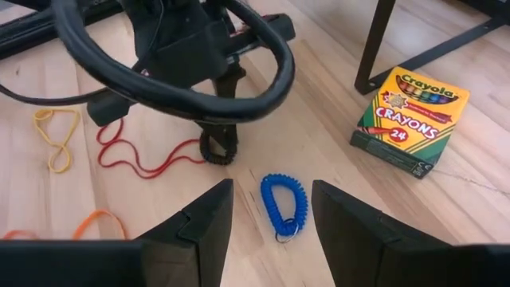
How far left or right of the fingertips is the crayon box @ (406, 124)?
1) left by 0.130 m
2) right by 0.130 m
2) right by 0.130 m
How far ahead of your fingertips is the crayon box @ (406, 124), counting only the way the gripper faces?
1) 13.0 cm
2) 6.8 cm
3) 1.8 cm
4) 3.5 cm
1) 13.0 cm
